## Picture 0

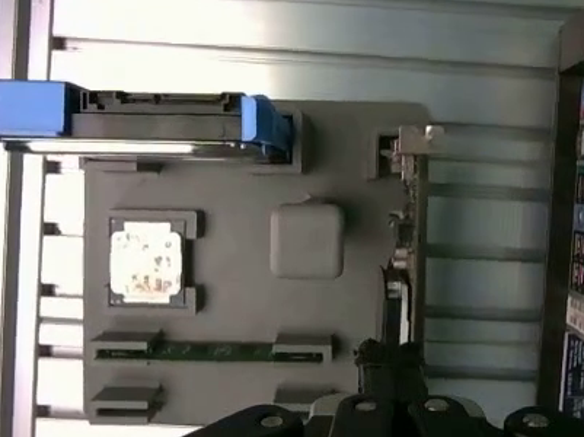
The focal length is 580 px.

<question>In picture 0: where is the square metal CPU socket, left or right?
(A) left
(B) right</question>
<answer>A</answer>
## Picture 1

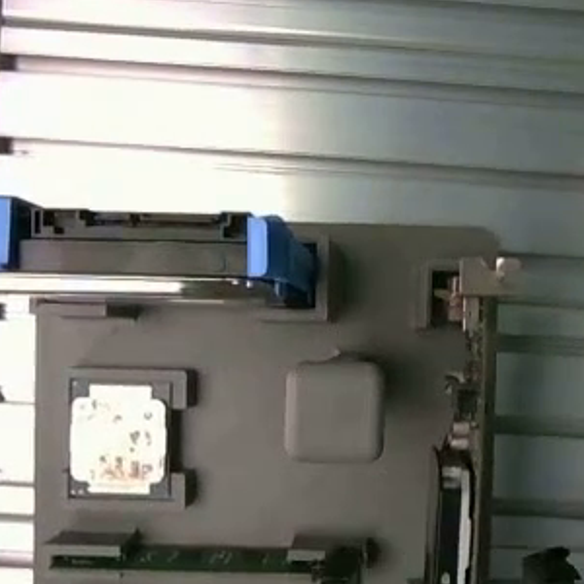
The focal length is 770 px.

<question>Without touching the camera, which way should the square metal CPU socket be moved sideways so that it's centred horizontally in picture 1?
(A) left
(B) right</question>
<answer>B</answer>
